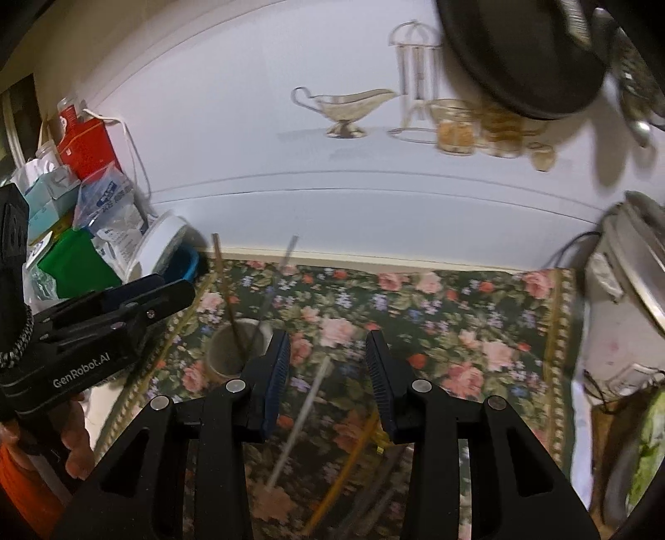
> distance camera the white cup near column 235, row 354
32.9 cm
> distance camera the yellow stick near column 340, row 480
23.7 cm
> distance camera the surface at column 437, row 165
30.1 cm
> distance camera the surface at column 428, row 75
21.7 cm
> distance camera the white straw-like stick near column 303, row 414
30.8 cm
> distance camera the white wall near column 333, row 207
39.8 cm
